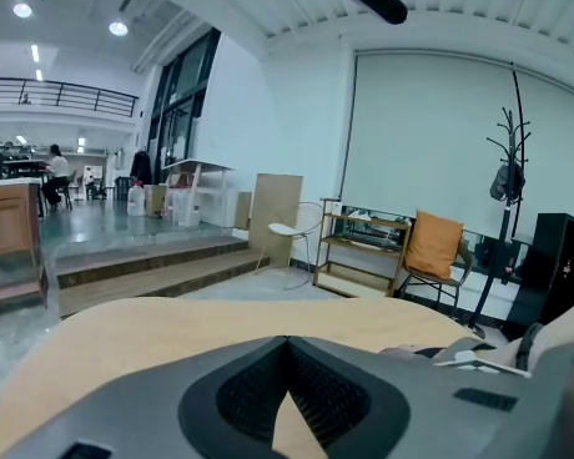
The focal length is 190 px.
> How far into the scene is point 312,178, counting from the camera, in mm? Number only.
1913
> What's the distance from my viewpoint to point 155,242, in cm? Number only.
157.4
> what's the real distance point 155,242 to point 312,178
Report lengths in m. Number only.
1.667
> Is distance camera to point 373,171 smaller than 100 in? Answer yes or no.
yes
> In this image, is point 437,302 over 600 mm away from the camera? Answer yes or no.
yes
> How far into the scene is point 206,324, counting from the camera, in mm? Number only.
350
